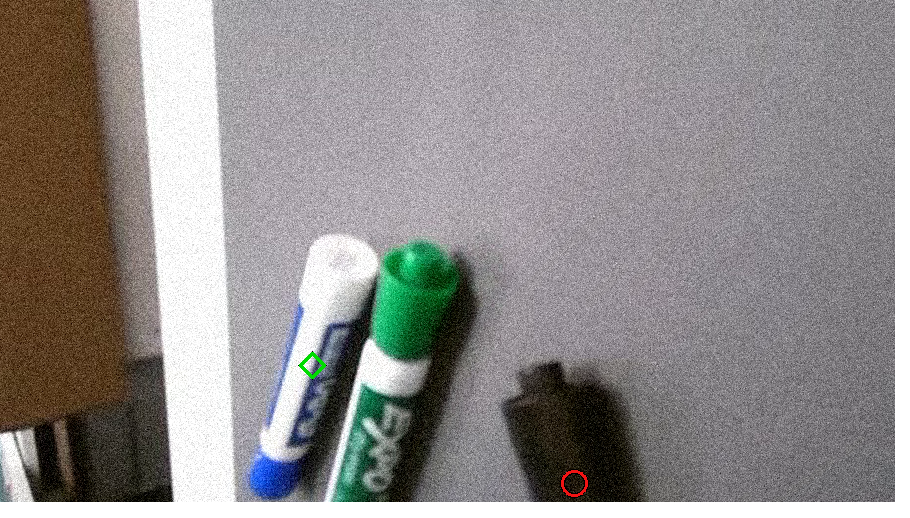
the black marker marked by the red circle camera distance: 12 cm.
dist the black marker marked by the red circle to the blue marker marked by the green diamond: 11 cm.
